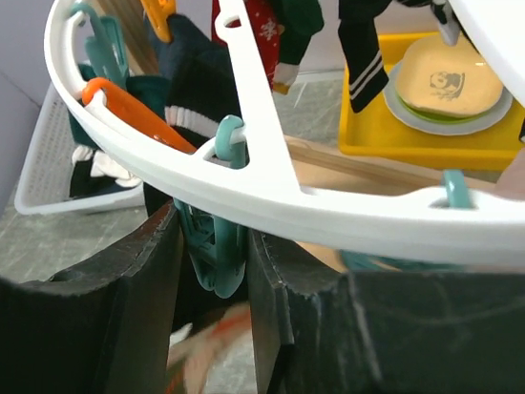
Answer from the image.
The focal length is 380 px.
Q1. Suppose two grippers wait at opposite side edges of the image. Which one, left or right, has the shorter reach to the orange plastic clip at x=122, y=103?
A1. left

Q2. Is the orange plastic clip at x=122, y=103's center x pixel coordinate less than the teal clip at x=216, y=240's?
A2. yes

